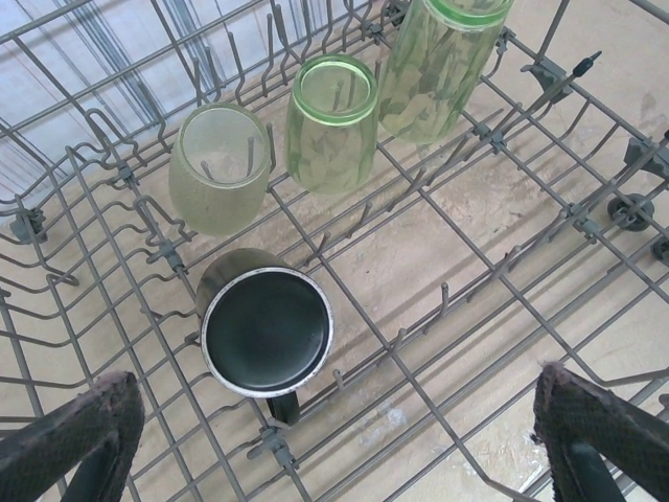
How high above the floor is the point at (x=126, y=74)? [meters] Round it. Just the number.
0.05

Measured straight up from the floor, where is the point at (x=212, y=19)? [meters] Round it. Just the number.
0.06

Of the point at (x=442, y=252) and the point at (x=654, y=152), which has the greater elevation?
point at (x=654, y=152)

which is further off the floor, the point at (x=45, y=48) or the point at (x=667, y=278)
point at (x=45, y=48)

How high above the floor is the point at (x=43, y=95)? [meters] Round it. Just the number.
0.08

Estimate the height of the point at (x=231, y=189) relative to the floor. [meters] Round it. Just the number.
0.14

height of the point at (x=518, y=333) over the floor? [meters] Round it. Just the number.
0.00

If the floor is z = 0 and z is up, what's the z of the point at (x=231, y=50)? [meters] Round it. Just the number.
0.02

